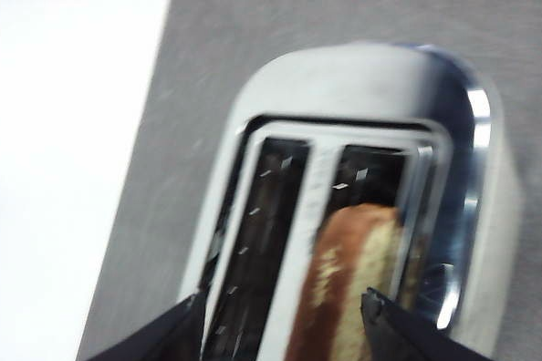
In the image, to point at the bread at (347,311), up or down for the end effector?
down
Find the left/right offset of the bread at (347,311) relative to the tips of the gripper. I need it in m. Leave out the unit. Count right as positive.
0.023
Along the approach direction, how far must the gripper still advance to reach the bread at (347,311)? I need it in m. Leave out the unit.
0.014
